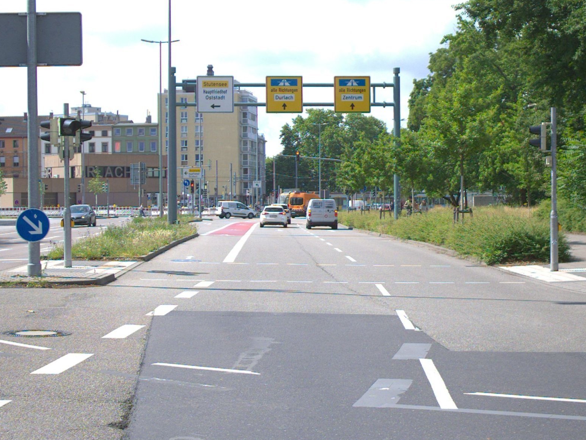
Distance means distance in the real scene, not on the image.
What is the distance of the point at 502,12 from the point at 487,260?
2006 centimetres

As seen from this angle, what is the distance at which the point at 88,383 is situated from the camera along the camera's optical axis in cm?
1025

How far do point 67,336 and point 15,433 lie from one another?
5648 millimetres

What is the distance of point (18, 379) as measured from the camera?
1055cm

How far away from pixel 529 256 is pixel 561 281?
6.87 m

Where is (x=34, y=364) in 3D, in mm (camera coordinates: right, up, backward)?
(-2309, -1278, -11497)

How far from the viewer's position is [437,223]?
43.9m

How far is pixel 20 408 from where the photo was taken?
29.8 feet

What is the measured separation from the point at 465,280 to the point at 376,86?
37.7 meters

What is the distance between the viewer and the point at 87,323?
600 inches

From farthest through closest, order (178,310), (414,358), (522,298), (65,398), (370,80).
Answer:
(370,80) → (522,298) → (178,310) → (414,358) → (65,398)

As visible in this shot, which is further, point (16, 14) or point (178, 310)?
point (16, 14)

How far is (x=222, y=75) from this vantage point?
60.9 m

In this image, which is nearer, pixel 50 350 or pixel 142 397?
pixel 142 397

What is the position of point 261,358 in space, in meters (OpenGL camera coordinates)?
(-0.30, -1.28, -12.03)

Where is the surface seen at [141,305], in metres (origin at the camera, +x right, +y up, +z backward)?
(-2.10, -1.18, -17.88)

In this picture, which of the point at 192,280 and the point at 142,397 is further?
the point at 192,280

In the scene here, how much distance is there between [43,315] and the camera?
52.9 ft

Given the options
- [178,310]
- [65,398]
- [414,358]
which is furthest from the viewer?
[178,310]

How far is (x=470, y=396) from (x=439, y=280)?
14649mm

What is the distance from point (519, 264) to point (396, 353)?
17.3 metres

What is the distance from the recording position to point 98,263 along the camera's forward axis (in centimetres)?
2745

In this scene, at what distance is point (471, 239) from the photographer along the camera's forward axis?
34454 millimetres
